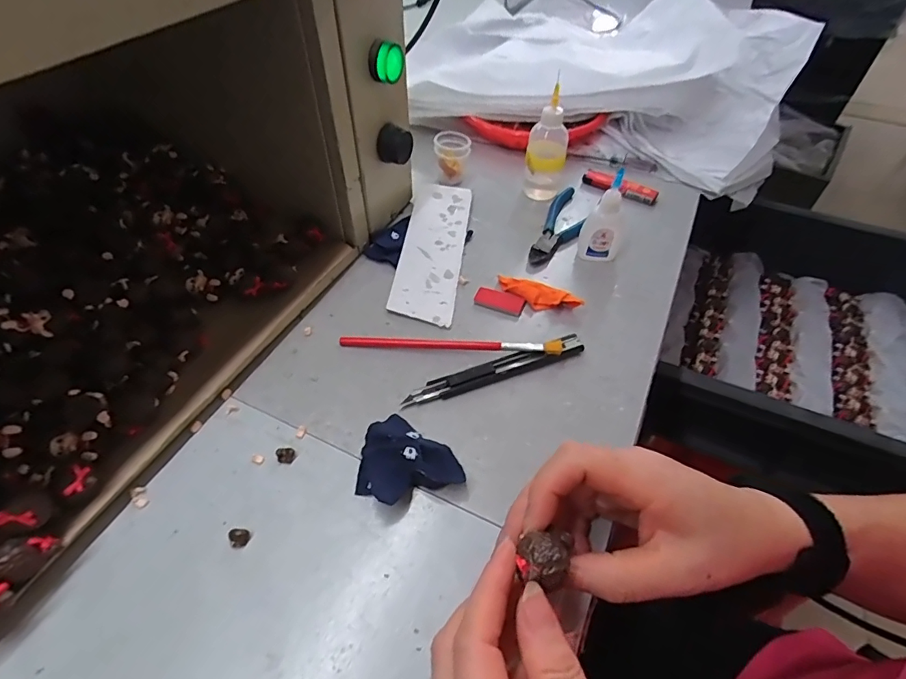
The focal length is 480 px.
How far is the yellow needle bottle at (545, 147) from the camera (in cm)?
47.6
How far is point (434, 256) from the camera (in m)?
0.434
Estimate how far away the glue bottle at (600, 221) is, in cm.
41.1
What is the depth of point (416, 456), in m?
0.292
